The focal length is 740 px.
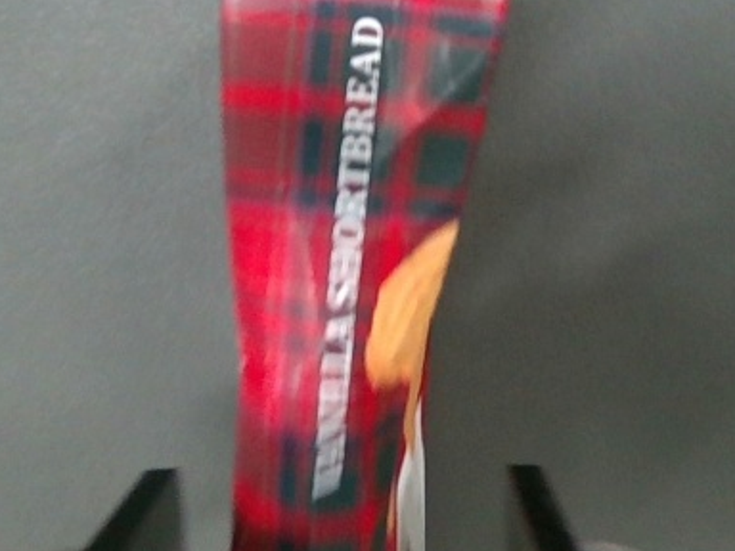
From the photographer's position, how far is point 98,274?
0.215 m

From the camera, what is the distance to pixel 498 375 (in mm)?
226

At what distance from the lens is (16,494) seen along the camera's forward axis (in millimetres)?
234

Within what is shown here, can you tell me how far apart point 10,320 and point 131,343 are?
0.035 metres

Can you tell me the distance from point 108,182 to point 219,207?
31mm

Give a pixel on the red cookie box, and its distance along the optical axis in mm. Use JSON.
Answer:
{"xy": [358, 217], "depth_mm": 106}

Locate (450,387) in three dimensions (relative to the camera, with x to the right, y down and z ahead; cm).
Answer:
(2.5, 3.4, 22.6)

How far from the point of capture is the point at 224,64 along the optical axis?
102 mm

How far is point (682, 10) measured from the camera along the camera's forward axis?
197 millimetres

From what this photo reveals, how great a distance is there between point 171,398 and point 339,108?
148 mm

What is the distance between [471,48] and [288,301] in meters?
0.044

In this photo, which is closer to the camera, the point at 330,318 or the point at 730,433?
the point at 330,318

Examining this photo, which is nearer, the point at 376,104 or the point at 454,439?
the point at 376,104

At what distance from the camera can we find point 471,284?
21.8cm

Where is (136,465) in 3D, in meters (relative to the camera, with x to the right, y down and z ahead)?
(-0.071, 0.058, 0.232)

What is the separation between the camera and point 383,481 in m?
0.118

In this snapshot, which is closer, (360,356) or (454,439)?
(360,356)

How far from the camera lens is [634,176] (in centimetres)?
21.0
